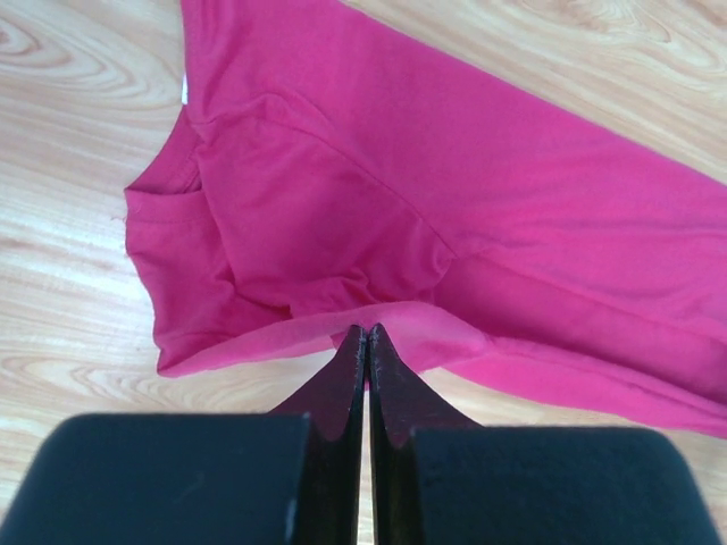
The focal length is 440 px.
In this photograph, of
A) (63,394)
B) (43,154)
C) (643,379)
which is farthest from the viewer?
(643,379)

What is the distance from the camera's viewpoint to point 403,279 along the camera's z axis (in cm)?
33.9

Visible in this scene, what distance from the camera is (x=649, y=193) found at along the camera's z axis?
1.232ft

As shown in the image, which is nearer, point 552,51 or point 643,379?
point 552,51

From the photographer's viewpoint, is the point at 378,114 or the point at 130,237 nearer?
the point at 130,237

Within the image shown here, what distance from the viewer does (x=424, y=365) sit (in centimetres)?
33.4

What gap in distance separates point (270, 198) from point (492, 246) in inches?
6.91

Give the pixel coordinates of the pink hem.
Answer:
(341, 324)

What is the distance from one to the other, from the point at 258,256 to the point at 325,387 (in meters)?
0.233

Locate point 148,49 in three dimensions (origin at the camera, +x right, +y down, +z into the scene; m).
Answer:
(-0.141, -0.143, 0.277)

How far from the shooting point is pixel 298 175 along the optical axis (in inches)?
11.93

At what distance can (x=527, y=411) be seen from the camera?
399 mm

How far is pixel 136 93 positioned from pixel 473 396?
0.342 m

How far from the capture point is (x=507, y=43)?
0.323 metres

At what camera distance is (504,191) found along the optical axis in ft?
1.132

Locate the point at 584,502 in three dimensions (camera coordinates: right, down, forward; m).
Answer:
(0.014, 0.015, 0.030)

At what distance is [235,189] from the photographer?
29.6 centimetres
